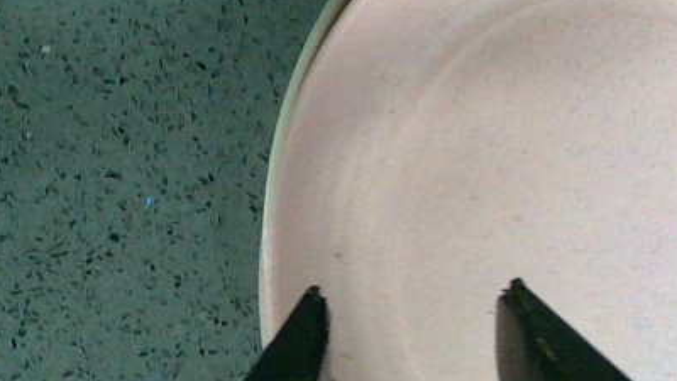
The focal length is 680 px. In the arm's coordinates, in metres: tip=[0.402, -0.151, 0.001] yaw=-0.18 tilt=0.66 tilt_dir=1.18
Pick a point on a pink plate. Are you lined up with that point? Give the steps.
Pink plate: at (601, 90)
Spot straight below the gripper: (321, 277)
Error right in the picture ≈ 0.083 m
Error up in the picture ≈ 0.057 m
Picture right, in the arm's axes = (cos(yaw), sin(yaw)) = (cos(-0.18), sin(-0.18)) = (0.984, -0.179)
Picture up, in the arm's axes = (-sin(yaw), cos(yaw)) = (0.179, 0.984)
Move = error right * picture right + error up * picture up = 0.083 * (0.984, -0.179) + 0.057 * (0.179, 0.984) = (0.092, 0.041) m
New position = tip + move = (0.402, -0.151) + (0.092, 0.041) = (0.494, -0.110) m
Length of the move = sqrt(0.092^2 + 0.041^2) = 0.101 m
Lined up (within 0.02 m)? 0.101 >= 0.02, so no
